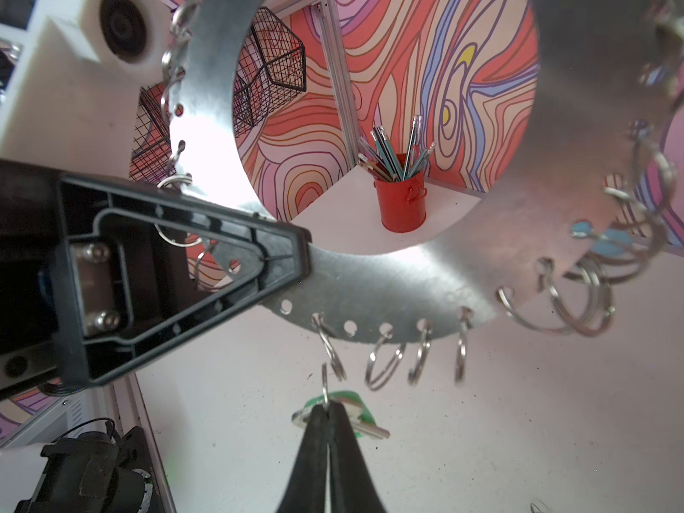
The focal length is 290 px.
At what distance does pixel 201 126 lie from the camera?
0.097 meters

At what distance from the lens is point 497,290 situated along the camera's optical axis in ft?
0.270

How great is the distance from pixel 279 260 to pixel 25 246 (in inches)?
3.04

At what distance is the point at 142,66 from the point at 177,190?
0.180ft

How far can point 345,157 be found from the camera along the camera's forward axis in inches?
32.91

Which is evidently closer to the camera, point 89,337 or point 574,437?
point 89,337

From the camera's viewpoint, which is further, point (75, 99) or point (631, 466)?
point (631, 466)

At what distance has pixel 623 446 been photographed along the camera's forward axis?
31.8 cm

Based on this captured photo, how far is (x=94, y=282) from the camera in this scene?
0.088 meters

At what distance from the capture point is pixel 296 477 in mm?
64

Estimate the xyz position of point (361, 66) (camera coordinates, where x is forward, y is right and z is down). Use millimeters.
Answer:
(675, 43, -418)

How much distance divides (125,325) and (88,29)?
3.73 inches

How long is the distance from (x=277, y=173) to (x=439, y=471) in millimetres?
625

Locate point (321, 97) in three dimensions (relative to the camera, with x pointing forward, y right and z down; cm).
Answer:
(71.1, -5.5, -37.1)

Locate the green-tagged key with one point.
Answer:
(358, 411)

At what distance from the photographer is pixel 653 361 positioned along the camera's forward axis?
36.1 centimetres

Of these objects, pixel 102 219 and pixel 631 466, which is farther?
pixel 631 466

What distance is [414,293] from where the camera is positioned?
8.7cm
